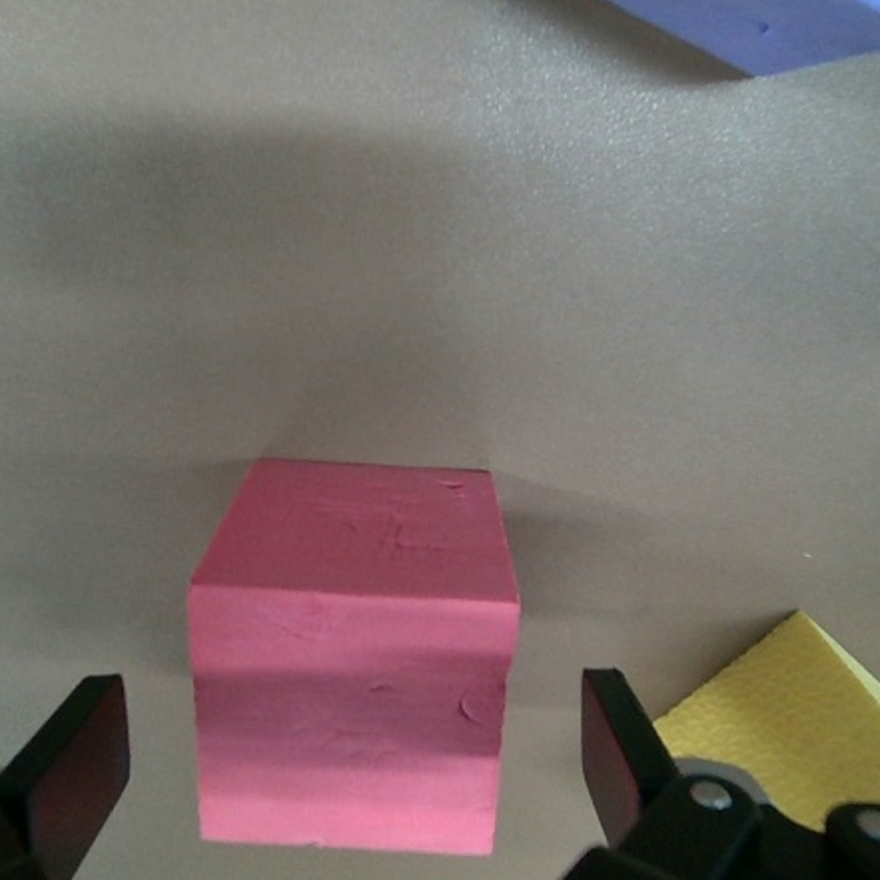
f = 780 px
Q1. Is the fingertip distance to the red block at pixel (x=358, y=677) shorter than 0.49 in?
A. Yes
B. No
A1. B. No

